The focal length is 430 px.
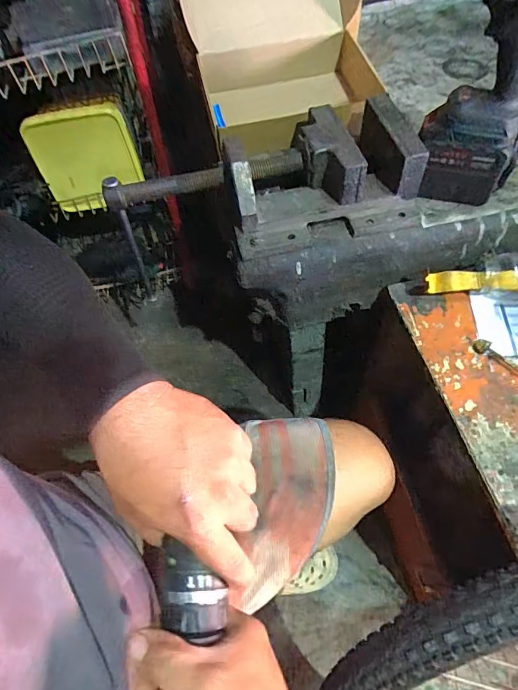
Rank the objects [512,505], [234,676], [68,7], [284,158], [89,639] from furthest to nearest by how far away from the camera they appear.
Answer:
[68,7]
[284,158]
[512,505]
[89,639]
[234,676]

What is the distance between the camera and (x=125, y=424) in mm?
290

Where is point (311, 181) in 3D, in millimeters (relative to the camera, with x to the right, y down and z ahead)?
(73, -230, 600)

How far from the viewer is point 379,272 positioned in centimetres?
62.3

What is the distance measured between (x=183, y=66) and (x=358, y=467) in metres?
0.82

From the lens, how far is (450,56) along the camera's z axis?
0.83 meters

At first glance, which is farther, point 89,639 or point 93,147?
point 93,147

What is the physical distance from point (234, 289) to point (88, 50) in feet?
2.41

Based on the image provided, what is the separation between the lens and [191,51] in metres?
0.76

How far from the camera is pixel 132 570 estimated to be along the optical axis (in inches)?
16.14

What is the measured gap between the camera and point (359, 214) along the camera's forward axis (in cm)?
58.5

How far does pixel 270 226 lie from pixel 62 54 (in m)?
0.49

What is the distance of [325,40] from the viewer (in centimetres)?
74.3

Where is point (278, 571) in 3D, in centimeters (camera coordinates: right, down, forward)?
(2.3, 25.6, 48.3)

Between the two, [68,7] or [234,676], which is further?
[68,7]

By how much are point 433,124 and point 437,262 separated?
0.19 meters

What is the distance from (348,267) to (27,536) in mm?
487

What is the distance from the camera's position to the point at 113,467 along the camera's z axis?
0.29m

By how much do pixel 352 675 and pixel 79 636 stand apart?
0.881 ft

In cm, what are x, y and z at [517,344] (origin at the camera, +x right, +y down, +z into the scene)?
(34.6, 0.0, 57.2)

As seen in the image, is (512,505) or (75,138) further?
(75,138)

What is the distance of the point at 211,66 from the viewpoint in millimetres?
778

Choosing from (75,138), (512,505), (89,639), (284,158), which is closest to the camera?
(89,639)
